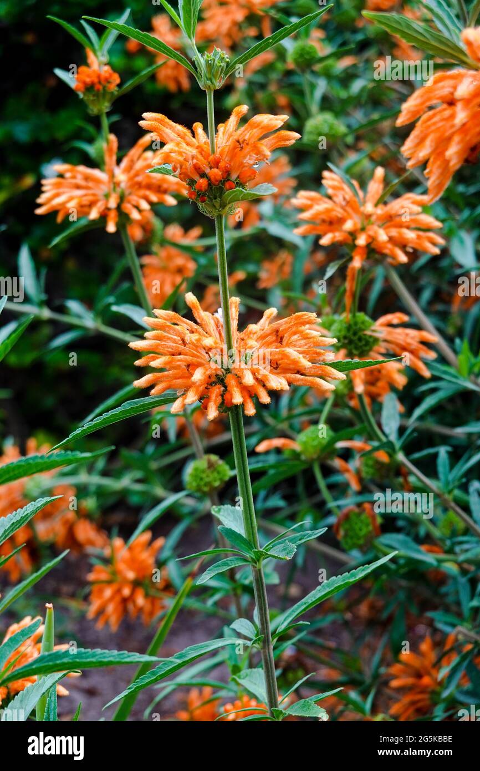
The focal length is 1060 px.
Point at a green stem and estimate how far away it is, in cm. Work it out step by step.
Pixel: (244, 480)
Opposite edges: (207, 92), (272, 707)
Apparent size = sqrt((272 - 207)^2 + (707 - 92)^2) = 618 px
Physical size: about 31.1 cm
Distance from the camera = focal length * physical size / apparent size = 1060 * 31.1 / 618 = 53.3 cm
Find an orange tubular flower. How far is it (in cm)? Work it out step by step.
Pixel: (237, 367)
Opposite edges: (136, 362), (331, 358)
Apparent size = sqrt((331 - 136)^2 + (362 - 358)^2) = 195 px
Physical size: about 10.0 cm
Distance from the camera = focal length * physical size / apparent size = 1060 * 10.0 / 195 = 54.4 cm
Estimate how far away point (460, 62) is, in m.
0.655
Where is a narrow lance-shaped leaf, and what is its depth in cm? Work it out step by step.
Pixel: (175, 664)
Opposite edges: (103, 708), (239, 638)
Apparent size = sqrt((239 - 103)^2 + (708 - 638)^2) = 153 px
Physical size: about 7.4 cm
Distance from the camera = focal length * physical size / apparent size = 1060 * 7.4 / 153 = 51.3 cm
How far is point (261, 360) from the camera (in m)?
0.540
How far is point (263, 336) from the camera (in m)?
0.556
